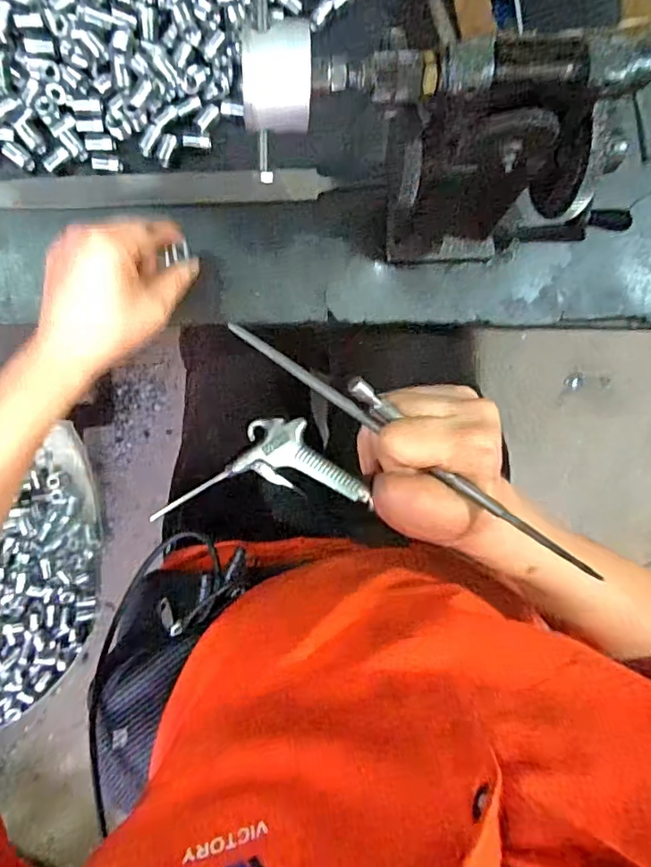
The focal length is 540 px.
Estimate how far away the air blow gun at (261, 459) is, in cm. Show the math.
Edge pixels: (150, 515), (371, 500)
True size ≈ 20.8 cm
Apparent size = √((371 − 150)² + (515 − 500)²) = 222 px
Depth = focal length × true size / apparent size = 540 × 20.8 / 222 = 50.6 cm
